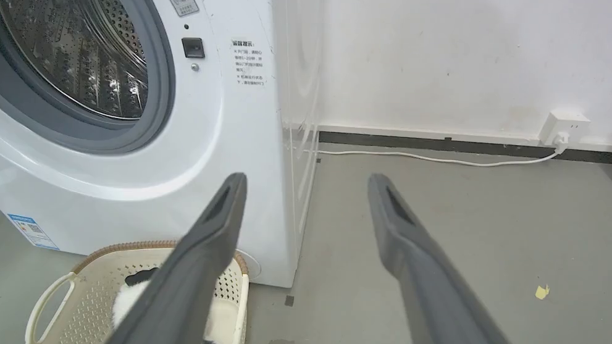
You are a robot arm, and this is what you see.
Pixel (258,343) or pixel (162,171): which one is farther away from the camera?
pixel (258,343)
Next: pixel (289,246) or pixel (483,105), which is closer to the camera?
pixel (289,246)
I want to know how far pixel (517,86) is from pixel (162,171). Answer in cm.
89.1
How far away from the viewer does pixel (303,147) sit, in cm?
56.6
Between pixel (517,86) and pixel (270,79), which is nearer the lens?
pixel (270,79)
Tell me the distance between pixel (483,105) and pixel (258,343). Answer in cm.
82.3
